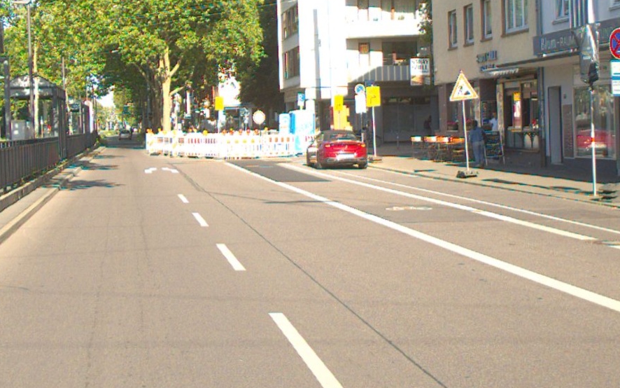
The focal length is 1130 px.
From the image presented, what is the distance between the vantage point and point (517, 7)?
38.1 m

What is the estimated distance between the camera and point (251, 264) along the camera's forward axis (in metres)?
13.3

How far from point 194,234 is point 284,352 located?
9.29 m

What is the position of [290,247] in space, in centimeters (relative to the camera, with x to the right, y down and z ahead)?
(-27, 69, 1531)

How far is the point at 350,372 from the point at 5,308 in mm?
3926

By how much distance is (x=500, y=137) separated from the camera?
1547 inches

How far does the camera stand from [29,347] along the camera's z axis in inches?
320

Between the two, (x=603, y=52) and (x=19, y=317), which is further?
(x=603, y=52)

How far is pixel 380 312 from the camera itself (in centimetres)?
979

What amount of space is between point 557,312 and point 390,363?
8.93 ft

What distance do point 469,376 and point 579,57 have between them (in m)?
23.7

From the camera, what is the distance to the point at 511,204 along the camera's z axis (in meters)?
23.6

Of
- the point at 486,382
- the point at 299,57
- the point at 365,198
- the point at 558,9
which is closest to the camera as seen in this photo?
the point at 486,382

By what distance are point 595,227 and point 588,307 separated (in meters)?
8.41

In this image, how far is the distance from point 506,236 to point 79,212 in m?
8.69

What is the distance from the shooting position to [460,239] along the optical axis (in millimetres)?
16522

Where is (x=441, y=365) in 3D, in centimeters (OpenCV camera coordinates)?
(86, 107, 757)

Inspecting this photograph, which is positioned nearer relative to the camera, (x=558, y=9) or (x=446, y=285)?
(x=446, y=285)

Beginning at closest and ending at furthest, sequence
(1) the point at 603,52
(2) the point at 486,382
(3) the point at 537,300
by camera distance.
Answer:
(2) the point at 486,382 < (3) the point at 537,300 < (1) the point at 603,52

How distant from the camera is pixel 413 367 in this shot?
7.56m

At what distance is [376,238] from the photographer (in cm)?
1665

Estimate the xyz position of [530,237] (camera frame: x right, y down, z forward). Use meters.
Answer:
(3.21, 0.60, 16.78)

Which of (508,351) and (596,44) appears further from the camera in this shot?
(596,44)
